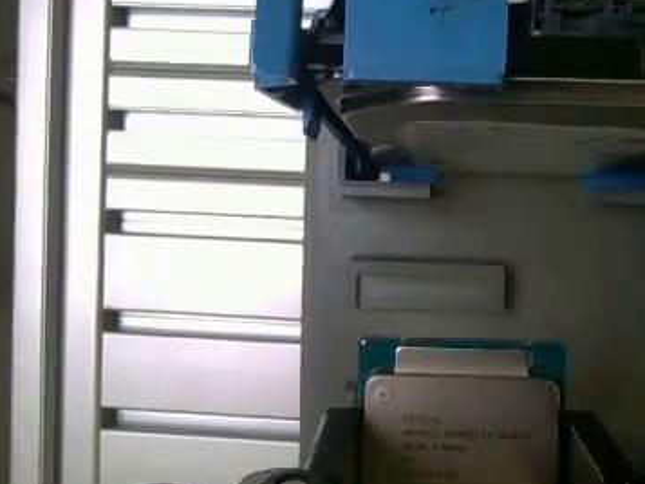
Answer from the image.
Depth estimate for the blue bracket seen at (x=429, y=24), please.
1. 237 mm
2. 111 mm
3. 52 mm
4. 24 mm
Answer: 2
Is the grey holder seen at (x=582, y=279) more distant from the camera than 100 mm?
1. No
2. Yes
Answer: 2
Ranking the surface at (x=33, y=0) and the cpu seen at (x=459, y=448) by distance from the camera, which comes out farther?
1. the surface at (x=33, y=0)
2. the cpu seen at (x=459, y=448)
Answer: 1
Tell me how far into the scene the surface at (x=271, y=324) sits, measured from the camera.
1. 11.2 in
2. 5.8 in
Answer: 1
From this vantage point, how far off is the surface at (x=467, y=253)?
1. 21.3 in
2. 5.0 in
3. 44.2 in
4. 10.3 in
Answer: 4
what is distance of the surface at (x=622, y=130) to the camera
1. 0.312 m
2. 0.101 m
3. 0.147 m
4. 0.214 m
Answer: 3
